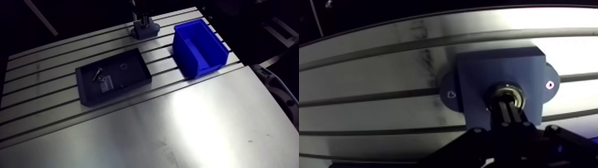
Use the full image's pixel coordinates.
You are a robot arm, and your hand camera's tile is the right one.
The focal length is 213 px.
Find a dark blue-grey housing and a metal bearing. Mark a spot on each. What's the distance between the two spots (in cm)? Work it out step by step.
Dark blue-grey housing: pixel (478, 77), depth: about 17.6 cm
Metal bearing: pixel (503, 88), depth: about 17.5 cm
Gap in the image plane: about 2.3 cm
Depth gap = 17.6 - 17.5 = 0.1 cm
Distance = sqrt(gap in the image plane^2 + depth gap^2) = sqrt(2.3^2 + 0.1^2) = 2.3 cm
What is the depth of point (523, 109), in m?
0.186
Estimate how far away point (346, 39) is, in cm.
18.2
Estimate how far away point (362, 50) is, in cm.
19.4
